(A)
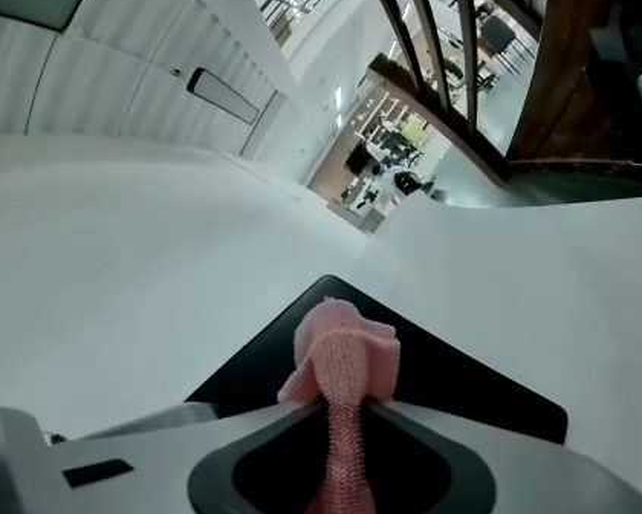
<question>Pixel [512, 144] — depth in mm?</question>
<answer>1147 mm</answer>
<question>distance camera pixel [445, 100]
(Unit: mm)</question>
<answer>1166 mm</answer>
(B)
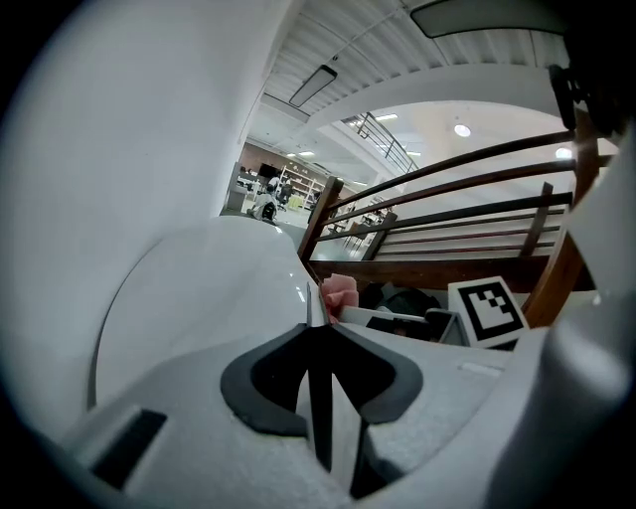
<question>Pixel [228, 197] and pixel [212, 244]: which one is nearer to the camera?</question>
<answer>Pixel [212, 244]</answer>
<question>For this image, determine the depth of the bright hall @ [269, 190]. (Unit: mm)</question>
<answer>3174 mm</answer>
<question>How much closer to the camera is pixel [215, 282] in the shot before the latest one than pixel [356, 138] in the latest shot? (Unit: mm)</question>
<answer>2412 mm</answer>
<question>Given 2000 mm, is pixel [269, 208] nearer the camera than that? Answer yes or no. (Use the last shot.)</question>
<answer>No</answer>
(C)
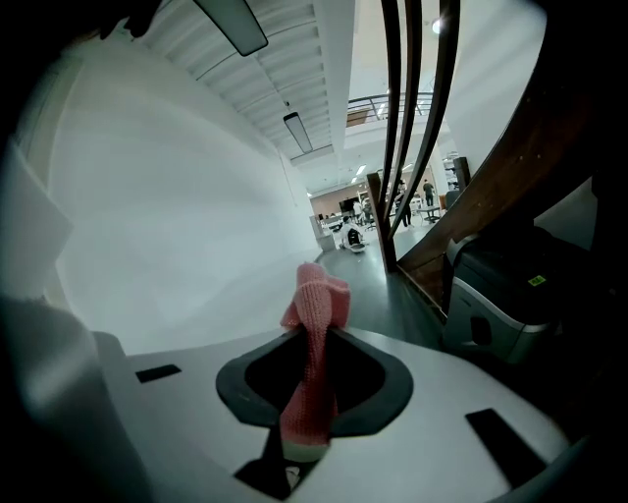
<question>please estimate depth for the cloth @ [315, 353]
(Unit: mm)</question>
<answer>90 mm</answer>
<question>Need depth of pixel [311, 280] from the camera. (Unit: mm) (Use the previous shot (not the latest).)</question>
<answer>556 mm</answer>
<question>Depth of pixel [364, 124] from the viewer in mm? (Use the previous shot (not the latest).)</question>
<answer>3131 mm</answer>
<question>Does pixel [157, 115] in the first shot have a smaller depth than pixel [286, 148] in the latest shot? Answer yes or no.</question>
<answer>Yes</answer>
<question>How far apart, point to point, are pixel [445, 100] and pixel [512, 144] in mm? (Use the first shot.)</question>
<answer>527 mm</answer>
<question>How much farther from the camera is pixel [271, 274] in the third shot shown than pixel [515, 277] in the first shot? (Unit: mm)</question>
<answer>613 mm</answer>
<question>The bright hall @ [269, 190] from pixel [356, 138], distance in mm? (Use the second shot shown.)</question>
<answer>2440 mm</answer>
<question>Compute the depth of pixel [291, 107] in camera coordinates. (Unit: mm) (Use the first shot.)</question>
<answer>3372 mm</answer>
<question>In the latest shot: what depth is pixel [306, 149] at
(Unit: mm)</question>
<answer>2301 mm</answer>
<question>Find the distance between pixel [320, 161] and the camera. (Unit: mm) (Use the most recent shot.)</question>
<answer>3620 mm</answer>
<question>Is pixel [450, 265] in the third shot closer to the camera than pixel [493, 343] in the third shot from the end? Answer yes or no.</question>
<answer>No</answer>
